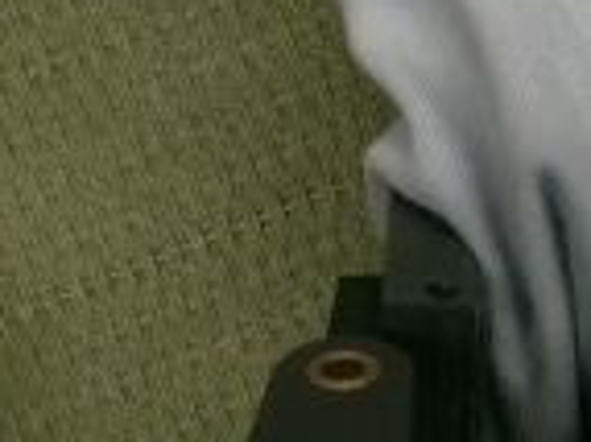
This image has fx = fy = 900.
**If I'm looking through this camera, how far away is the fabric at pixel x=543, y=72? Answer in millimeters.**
90 mm

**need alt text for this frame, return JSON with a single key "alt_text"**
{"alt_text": "Close-up of a woven olive-green surface with pale folded cloth on the right and dark hardware at the bottom."}

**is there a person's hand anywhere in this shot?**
No, I don't see a hand in the photo.

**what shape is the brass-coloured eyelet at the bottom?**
An oval ring

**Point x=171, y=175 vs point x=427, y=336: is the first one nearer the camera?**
no

